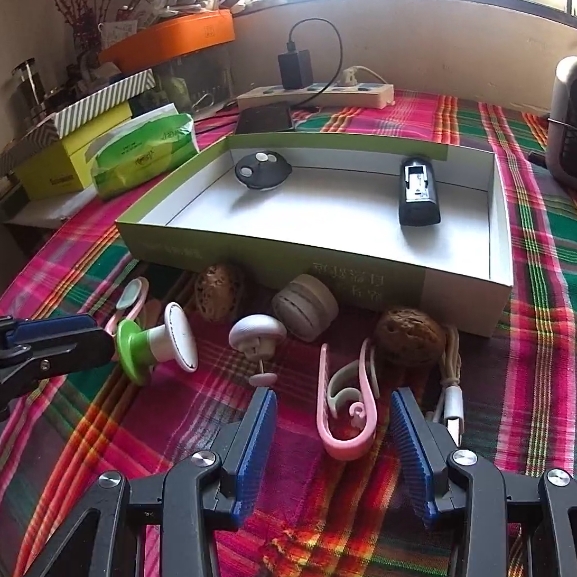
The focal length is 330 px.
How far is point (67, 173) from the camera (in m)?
0.339
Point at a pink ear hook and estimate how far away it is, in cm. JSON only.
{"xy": [363, 411], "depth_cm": 11.3}
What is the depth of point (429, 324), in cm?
12.4
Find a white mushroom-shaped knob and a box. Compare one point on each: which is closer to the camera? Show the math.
White mushroom-shaped knob: at (257, 335), depth: about 13.3 cm
Box: at (327, 223), depth: about 21.0 cm
Compare the depths: 13.3 < 21.0
Answer: white mushroom-shaped knob
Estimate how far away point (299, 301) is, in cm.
13.9
